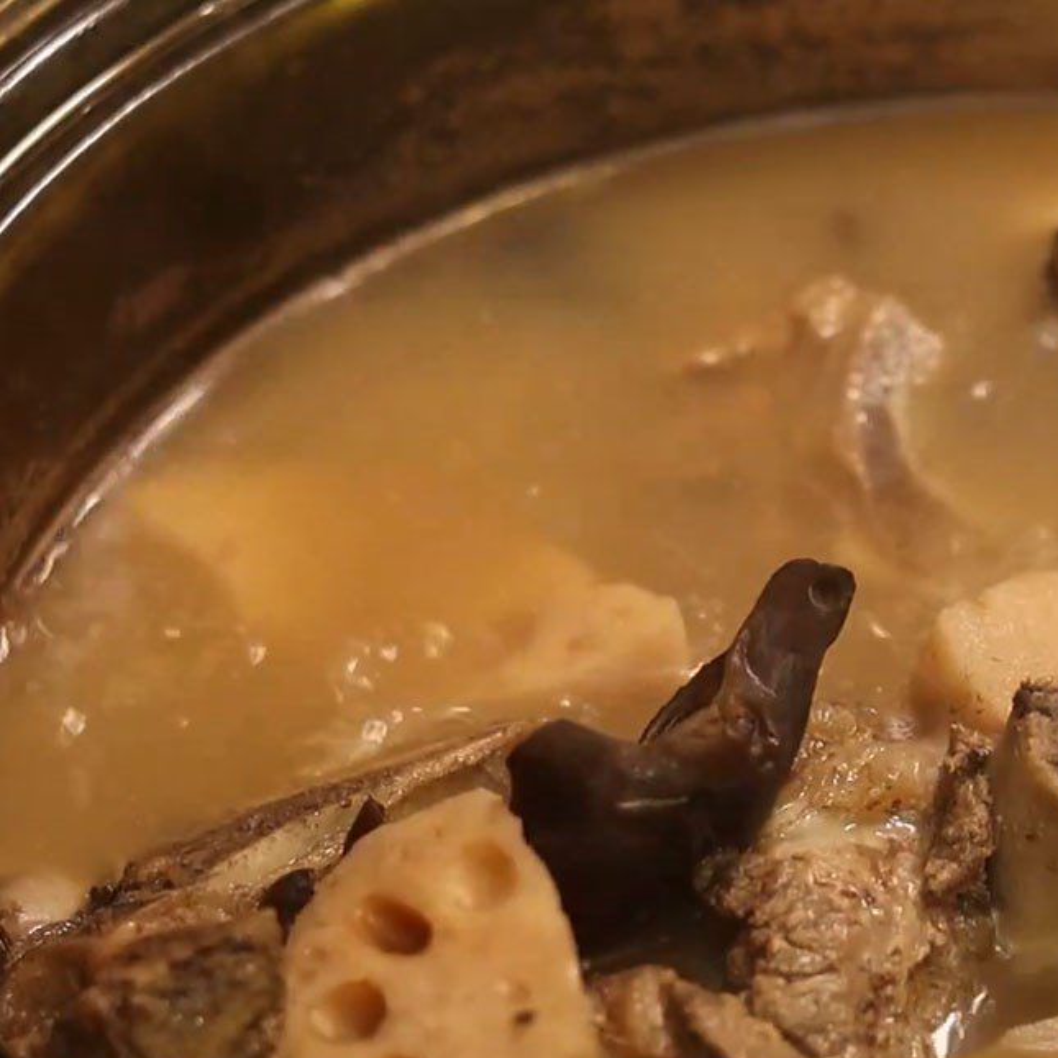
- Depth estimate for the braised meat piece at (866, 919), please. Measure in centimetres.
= 36.6
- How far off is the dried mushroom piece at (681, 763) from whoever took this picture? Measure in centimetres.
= 37.1
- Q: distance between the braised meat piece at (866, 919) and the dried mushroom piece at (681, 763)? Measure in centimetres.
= 2.9
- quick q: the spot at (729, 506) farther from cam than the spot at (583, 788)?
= Yep
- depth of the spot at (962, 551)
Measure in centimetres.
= 44.7
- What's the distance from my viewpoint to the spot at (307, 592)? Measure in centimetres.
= 45.0
